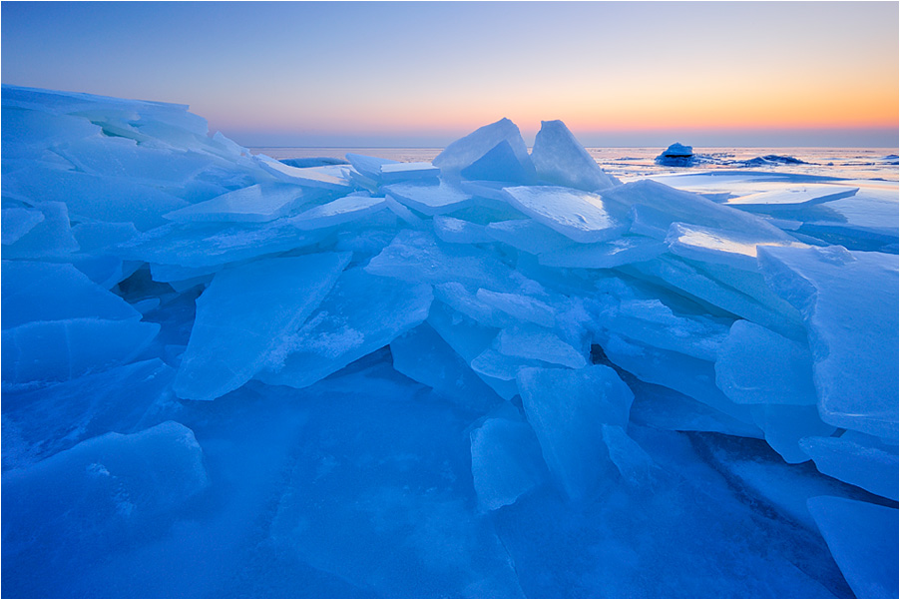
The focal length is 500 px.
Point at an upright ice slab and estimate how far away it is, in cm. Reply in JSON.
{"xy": [567, 160], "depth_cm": 401.9}
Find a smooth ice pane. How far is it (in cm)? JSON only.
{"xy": [216, 243], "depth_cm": 314.5}
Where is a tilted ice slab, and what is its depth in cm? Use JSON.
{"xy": [684, 210], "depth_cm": 330.1}
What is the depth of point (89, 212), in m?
3.61
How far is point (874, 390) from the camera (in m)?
1.84
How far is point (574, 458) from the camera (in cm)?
218.8
